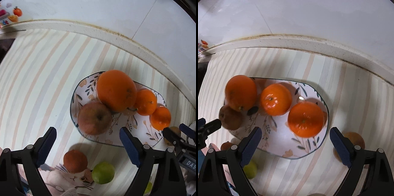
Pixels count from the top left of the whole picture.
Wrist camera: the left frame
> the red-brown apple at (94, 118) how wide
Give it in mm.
Just about 61 mm.
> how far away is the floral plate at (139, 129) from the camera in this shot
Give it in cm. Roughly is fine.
Estimated at 21 cm.
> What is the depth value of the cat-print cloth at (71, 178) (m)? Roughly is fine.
Estimated at 0.19 m.
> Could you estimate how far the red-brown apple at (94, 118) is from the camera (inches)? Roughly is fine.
Maybe 6 in.
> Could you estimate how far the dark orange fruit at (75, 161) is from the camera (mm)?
About 153 mm.
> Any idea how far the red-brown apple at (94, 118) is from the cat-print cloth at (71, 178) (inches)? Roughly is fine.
approx 8 in
